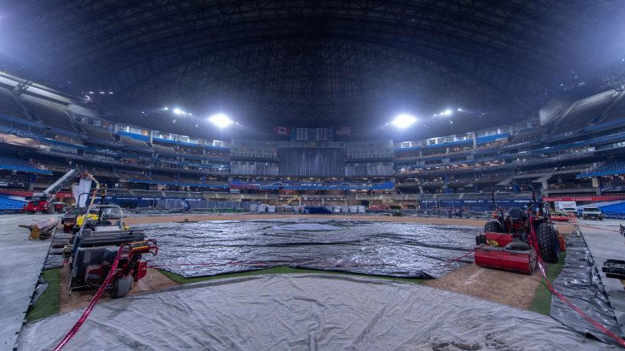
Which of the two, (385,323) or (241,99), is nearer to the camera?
(385,323)

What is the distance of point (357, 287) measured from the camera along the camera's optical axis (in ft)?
15.8

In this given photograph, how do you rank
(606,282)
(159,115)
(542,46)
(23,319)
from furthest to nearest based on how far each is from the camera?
(159,115) → (542,46) → (606,282) → (23,319)

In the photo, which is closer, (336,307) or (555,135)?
(336,307)

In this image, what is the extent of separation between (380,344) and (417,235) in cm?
1106

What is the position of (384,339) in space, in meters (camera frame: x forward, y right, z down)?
(2.95, 0.90, 2.06)

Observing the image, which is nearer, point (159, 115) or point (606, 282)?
point (606, 282)

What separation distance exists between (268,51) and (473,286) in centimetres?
4068

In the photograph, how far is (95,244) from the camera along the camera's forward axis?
4.74 m

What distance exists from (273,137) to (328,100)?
850 inches

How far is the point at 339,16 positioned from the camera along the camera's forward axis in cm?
3068

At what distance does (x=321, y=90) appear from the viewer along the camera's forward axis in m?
50.2

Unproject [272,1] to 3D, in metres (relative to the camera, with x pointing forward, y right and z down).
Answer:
(26.96, -4.52, -20.00)

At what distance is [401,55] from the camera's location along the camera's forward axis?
123ft

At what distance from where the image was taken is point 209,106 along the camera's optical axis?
4876 cm

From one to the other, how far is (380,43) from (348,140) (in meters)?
35.0

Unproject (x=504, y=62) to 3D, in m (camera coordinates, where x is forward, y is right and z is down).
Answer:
(32.81, 26.81, -15.74)

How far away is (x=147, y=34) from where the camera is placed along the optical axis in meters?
29.3

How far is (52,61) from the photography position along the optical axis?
3054 cm

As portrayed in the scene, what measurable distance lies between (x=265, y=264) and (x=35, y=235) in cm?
1039

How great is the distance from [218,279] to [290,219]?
18975 millimetres

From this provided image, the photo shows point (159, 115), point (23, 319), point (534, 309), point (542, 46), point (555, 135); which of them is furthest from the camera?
point (159, 115)

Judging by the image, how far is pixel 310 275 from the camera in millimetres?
5581
